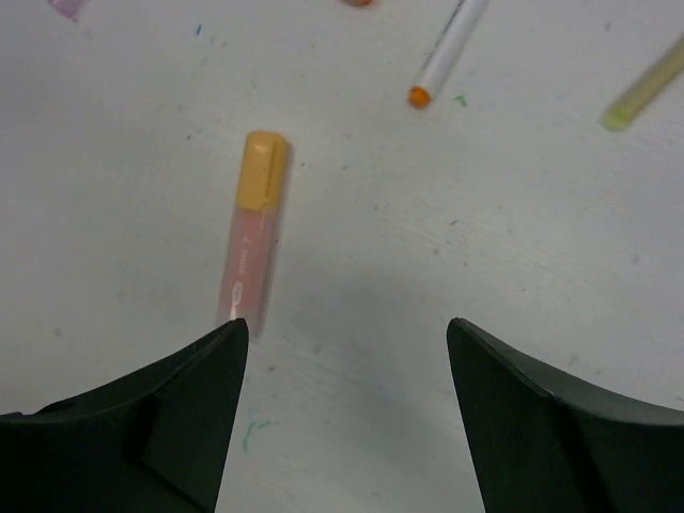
Give me the range from the camera to pixel <237, 171>. A rough figure will do. Don't use digits. twenty-five centimetres
Depth to pixel <457, 182>, please. A rough figure will do. Don't use digits. twenty-four centimetres
Report the depth value at pixel <213, 307>. A rough figure will do. Don't use digits. twenty-five centimetres
Tell me: pixel <188, 481> or pixel <449, 80>, which is nearer the camera? pixel <188, 481>
How far off is pixel <635, 120> from whoever took this picture? A rough figure will do. Don't use digits. twenty-three centimetres
